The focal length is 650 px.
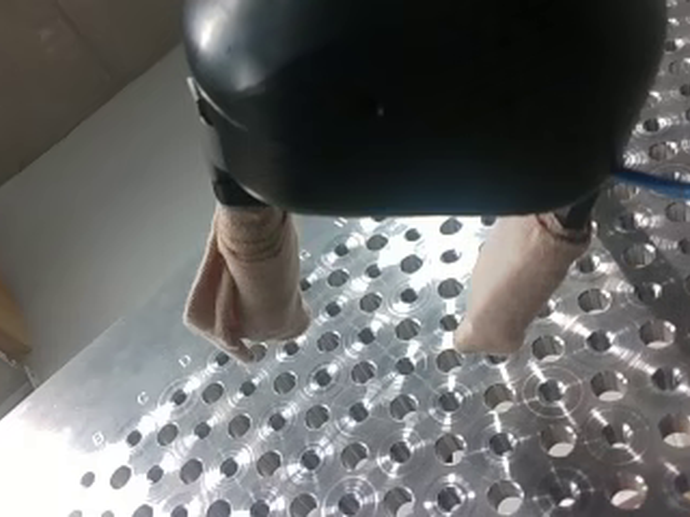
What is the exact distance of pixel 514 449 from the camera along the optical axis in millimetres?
169

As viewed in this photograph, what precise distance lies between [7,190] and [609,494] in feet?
7.366

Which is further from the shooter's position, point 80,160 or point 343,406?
point 80,160

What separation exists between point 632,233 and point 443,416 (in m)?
0.081

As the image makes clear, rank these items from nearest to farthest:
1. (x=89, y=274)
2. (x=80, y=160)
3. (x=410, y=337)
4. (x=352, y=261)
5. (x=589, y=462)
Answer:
(x=589, y=462) → (x=410, y=337) → (x=352, y=261) → (x=89, y=274) → (x=80, y=160)

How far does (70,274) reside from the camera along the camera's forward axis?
160.2cm

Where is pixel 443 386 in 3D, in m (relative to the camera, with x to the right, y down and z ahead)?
(0.029, 0.037, 0.190)

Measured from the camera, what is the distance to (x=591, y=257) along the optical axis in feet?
0.653

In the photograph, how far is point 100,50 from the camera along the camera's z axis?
2.145m

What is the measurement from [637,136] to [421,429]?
0.126 metres

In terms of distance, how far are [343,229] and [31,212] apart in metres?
1.891

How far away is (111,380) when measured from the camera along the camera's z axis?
0.251 m

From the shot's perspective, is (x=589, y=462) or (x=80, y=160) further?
(x=80, y=160)

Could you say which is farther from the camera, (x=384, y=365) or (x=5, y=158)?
(x=5, y=158)

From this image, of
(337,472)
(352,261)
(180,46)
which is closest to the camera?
(337,472)

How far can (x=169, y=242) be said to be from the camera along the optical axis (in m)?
1.531

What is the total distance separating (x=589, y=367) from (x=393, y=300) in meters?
0.068

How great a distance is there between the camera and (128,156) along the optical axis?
1.901 meters

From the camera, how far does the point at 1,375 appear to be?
1.361 m

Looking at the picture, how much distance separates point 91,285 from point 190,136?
0.519 m

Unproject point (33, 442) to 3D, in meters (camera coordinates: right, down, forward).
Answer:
(-0.117, 0.069, 0.245)

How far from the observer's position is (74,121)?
7.144 ft

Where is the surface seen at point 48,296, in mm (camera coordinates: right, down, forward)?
(-707, 90, 1572)
